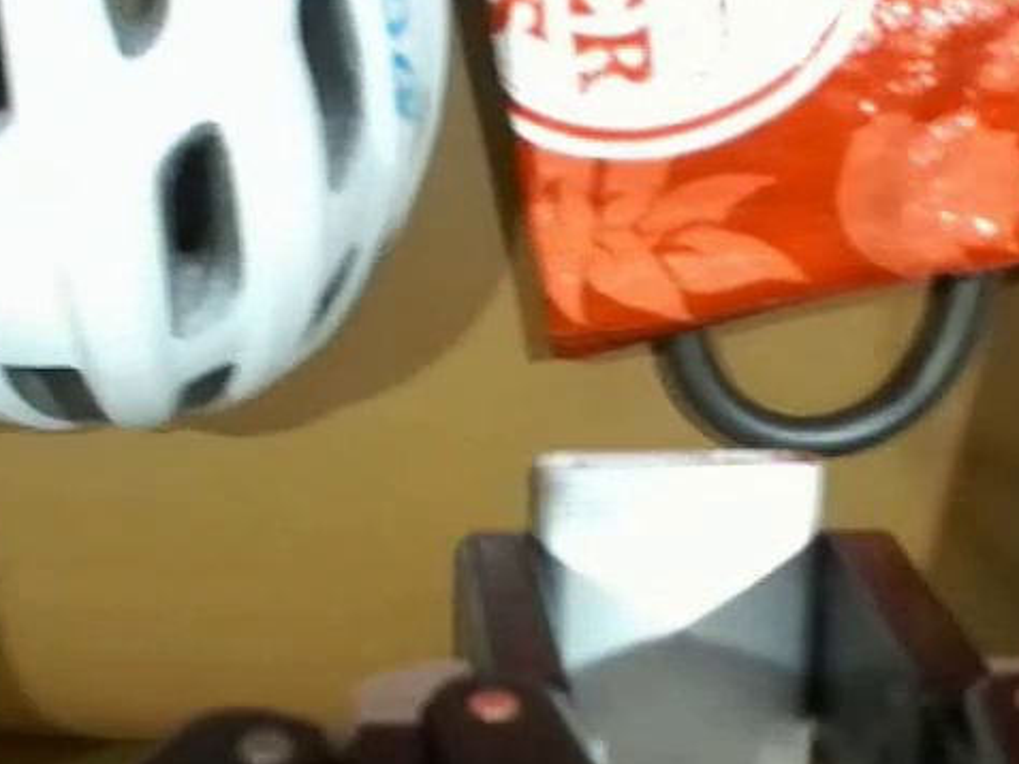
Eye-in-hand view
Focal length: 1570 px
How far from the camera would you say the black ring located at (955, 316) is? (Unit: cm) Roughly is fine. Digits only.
53
